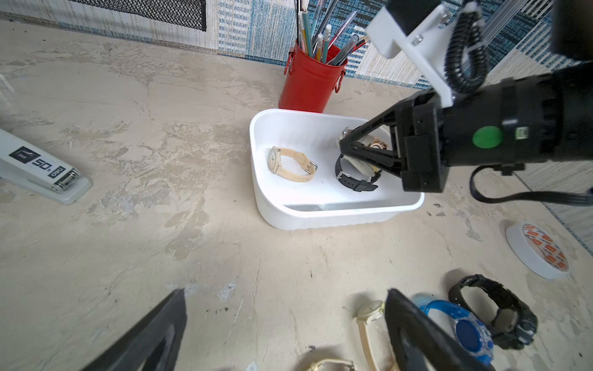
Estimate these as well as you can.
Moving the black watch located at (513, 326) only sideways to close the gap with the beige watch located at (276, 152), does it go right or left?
left
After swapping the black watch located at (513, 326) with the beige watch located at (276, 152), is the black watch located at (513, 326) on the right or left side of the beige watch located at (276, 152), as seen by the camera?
left
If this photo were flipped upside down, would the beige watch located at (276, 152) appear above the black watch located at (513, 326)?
no
